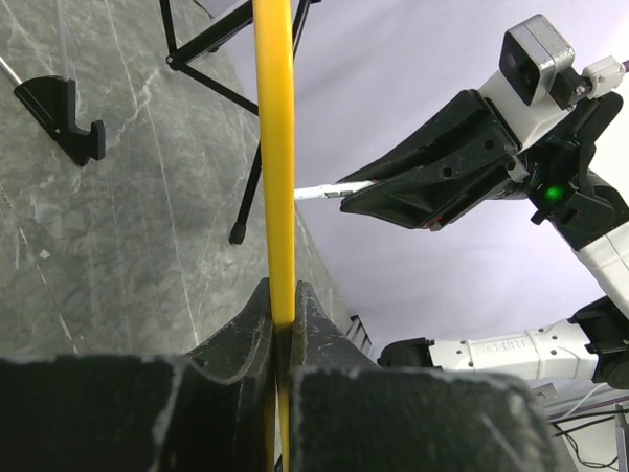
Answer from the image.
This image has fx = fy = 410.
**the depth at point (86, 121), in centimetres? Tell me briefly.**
In this image, the depth of point (86, 121) is roughly 36.4 centimetres.

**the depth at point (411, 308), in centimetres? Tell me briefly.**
In this image, the depth of point (411, 308) is roughly 84.2 centimetres.

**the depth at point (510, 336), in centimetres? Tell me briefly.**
In this image, the depth of point (510, 336) is roughly 52.9 centimetres.

